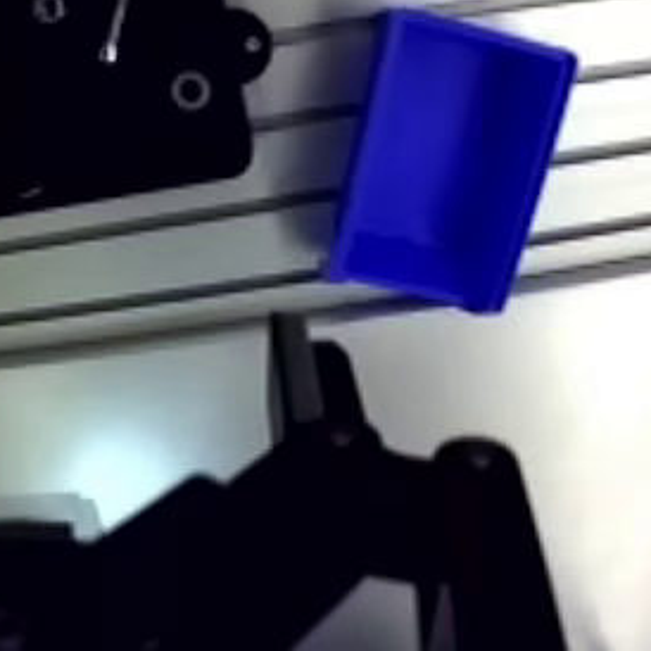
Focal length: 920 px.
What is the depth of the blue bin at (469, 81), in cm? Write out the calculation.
Physical span ≈ 16.2 cm
Edges: (420, 296), (481, 30)
Apparent span = √((481 - 420)² + (296 - 30)²) = 273 px
Depth = focal length · physical span / apparent span = 920 · 16.2 / 273 = 54.6 cm
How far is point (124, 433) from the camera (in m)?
0.61
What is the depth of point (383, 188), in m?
0.55
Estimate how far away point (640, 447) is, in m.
0.58
